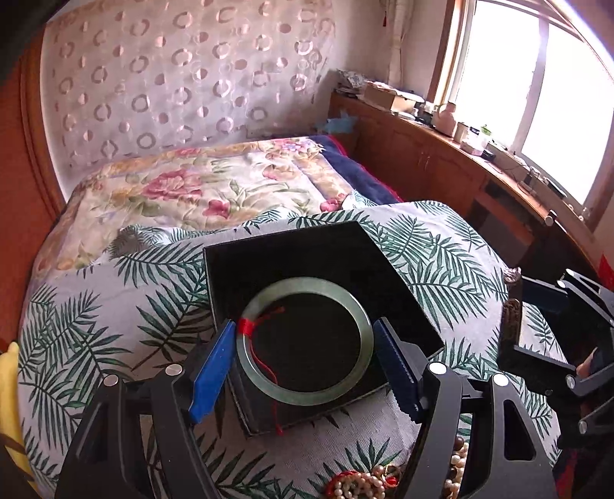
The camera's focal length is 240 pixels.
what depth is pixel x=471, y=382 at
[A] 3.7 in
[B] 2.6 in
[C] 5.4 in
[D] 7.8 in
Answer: B
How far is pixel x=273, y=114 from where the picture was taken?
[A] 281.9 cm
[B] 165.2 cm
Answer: B
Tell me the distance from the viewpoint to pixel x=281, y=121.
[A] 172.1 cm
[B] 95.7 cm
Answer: A
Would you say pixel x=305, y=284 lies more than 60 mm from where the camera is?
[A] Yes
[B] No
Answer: A
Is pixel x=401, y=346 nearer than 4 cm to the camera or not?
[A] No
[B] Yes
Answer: A
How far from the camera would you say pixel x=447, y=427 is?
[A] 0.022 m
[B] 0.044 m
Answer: B
